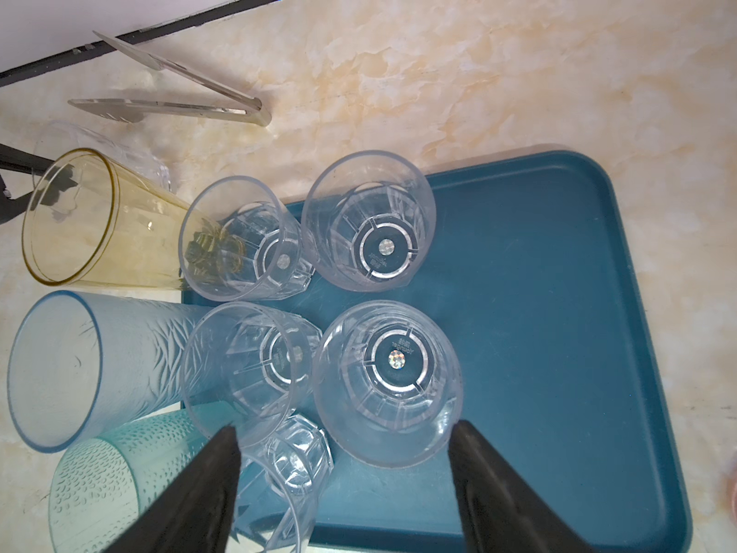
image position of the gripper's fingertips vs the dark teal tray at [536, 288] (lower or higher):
Lower.
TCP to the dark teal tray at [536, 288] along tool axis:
13.9 cm.
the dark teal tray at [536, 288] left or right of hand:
Right.
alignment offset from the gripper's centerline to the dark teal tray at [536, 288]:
14.9 cm to the right and 3.5 cm down.
